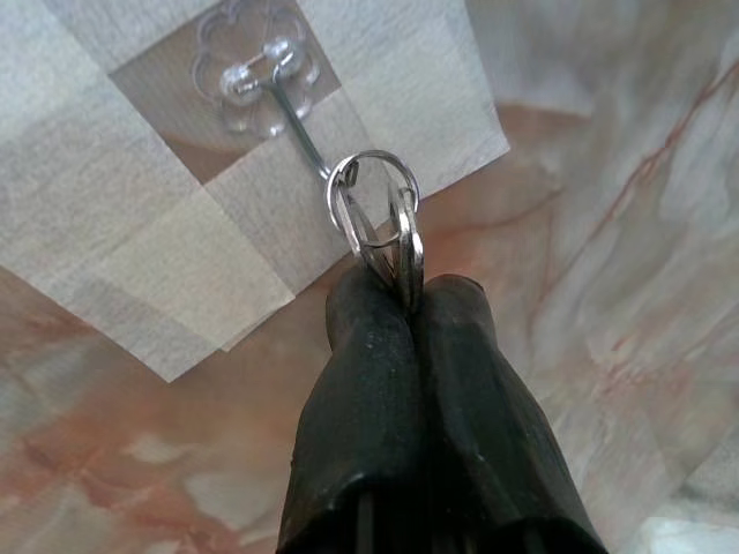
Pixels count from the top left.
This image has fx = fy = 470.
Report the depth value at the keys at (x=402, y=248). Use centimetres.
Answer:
10 centimetres
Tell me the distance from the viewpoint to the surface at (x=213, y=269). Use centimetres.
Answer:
10 centimetres
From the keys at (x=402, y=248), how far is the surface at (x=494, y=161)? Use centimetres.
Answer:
4 centimetres
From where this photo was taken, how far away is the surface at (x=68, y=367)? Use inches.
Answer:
4 inches
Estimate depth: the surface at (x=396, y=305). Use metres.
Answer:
0.10 metres
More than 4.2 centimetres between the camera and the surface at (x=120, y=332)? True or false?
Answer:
true
